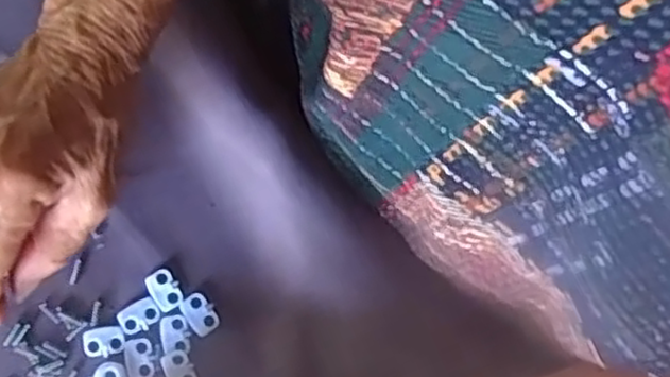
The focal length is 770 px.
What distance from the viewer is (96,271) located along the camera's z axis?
343 mm

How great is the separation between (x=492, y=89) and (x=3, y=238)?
17.6 cm

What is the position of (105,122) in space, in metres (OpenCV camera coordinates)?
(-0.087, -0.025, 0.287)

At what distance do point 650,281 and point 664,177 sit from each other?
38mm

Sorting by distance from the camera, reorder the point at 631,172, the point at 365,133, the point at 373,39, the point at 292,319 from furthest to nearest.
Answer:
the point at 292,319 → the point at 365,133 → the point at 373,39 → the point at 631,172

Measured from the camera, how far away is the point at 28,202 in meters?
0.267

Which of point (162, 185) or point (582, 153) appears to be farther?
point (162, 185)

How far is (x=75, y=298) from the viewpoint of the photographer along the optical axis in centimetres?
34.0

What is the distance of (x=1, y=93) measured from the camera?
0.915 ft

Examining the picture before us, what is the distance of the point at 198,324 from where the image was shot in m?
0.343

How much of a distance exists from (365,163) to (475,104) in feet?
0.245

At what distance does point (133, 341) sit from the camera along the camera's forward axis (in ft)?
1.112

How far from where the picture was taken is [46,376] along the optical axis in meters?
0.331

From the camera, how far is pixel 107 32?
29.0 cm

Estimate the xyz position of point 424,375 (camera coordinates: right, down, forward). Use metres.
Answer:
(0.039, 0.082, 0.342)

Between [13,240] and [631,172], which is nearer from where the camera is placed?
[631,172]

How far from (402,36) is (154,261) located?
0.534ft

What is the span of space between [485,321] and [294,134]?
0.399 ft

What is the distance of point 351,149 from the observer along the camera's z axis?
324mm

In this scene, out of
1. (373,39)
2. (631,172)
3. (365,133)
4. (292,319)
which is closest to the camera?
(631,172)

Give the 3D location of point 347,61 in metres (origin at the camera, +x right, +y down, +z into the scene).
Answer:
(0.004, -0.045, 0.276)

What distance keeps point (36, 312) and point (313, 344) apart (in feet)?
0.414
